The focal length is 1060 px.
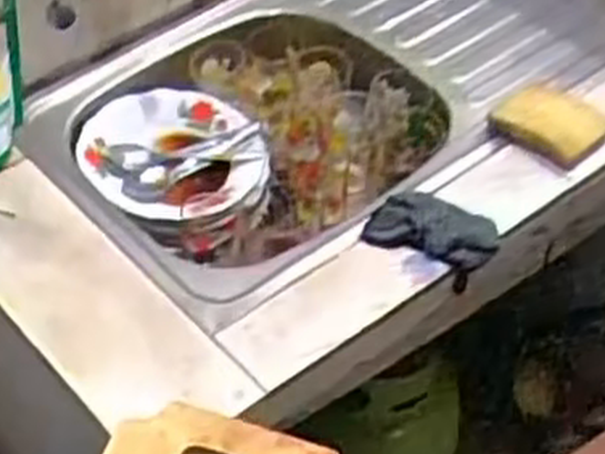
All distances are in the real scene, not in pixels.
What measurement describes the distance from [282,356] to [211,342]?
6.6 cm

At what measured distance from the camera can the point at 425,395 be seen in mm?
1437

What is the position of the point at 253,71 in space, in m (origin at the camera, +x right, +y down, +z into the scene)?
(-0.060, -0.184, 1.285)

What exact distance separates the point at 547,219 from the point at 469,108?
17.7 centimetres

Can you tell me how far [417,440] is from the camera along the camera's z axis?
4.860ft

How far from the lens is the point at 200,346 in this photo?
950 mm

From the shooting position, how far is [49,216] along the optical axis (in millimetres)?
1063

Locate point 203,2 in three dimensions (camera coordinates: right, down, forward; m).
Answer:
(-0.128, -0.285, 1.372)

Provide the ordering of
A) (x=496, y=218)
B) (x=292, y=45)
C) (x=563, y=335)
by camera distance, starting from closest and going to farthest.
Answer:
(x=496, y=218) → (x=292, y=45) → (x=563, y=335)

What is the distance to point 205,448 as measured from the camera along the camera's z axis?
0.749 m

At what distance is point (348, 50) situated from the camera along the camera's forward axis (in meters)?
1.318

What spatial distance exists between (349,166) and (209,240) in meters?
0.194

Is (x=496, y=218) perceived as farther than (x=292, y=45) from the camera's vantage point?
No

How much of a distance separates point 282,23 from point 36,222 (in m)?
0.447

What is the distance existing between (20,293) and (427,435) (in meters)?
0.705

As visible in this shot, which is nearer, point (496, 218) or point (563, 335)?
point (496, 218)

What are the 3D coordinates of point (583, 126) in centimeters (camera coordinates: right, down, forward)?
(28.2, -10.1, 116.0)

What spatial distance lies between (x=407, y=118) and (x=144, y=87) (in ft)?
1.001

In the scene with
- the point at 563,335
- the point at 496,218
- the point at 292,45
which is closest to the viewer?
the point at 496,218

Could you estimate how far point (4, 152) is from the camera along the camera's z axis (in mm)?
1104

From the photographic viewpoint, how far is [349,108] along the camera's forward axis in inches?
49.42

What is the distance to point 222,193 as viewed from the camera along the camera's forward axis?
117.6 cm
